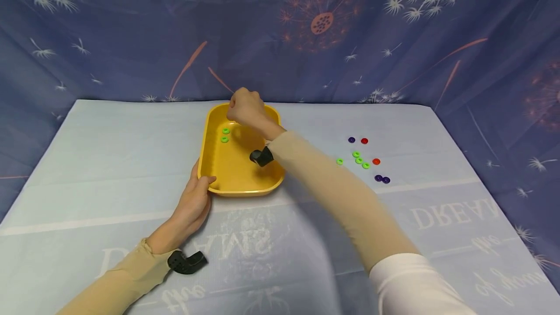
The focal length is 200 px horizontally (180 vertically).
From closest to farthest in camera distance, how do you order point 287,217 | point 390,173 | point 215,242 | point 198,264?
point 198,264 → point 215,242 → point 287,217 → point 390,173

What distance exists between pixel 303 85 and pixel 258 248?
0.431 metres

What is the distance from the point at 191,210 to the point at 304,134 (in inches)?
13.59

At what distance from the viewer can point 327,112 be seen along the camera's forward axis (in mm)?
586

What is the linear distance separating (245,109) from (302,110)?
0.908 ft

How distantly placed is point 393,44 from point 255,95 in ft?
1.109

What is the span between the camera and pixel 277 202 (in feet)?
1.399

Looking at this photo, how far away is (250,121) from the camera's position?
1.095 feet

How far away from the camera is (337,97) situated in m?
0.591

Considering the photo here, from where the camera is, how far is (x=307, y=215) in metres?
0.423

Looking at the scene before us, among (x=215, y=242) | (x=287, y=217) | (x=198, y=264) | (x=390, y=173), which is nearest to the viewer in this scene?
(x=198, y=264)

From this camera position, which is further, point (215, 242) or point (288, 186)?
point (288, 186)

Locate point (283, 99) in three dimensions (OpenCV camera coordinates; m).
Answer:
(0.011, -0.180, 0.564)

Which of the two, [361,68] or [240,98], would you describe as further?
[361,68]

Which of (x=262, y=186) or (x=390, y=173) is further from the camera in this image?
(x=390, y=173)

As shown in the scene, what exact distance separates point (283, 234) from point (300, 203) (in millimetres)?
78

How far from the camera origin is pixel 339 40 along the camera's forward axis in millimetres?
410

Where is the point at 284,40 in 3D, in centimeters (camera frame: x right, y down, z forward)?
(1.0, -24.8, 38.4)

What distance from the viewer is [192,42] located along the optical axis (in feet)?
1.230

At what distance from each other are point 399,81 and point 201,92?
1.770ft

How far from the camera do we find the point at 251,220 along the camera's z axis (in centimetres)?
39.9

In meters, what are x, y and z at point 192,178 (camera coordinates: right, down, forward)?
(-0.158, 0.041, 0.368)

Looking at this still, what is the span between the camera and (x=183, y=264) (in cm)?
31.7
